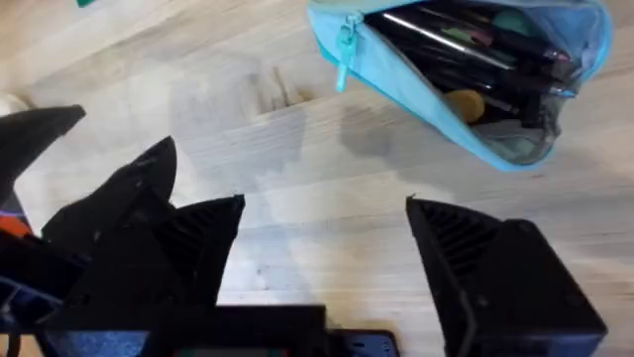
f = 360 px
<question>How far away does the bag at (396, 99) sit from the point where this was shot (cm)?</question>
<answer>Approximately 33.2 cm</answer>
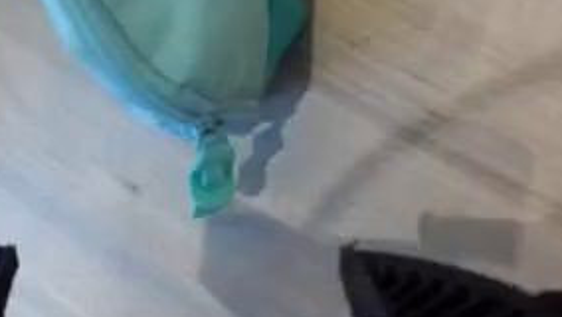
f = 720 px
<question>How far away does pixel (452, 12) sit from the point where this was shot (cm)?</question>
<answer>Approximately 26.0 cm</answer>
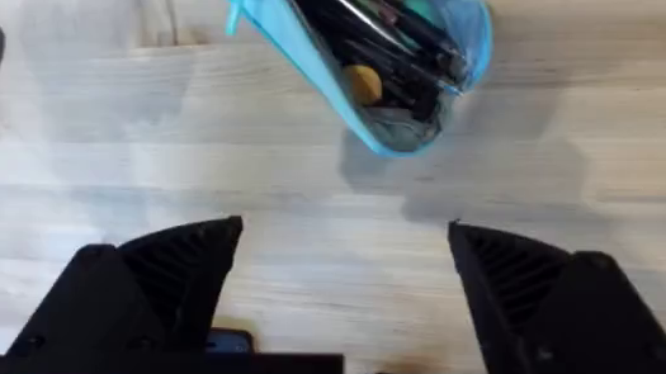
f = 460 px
<question>How far away does the pens at (371, 24) sit from the point where this was shot (cm)?</question>
<answer>Approximately 34.8 cm</answer>
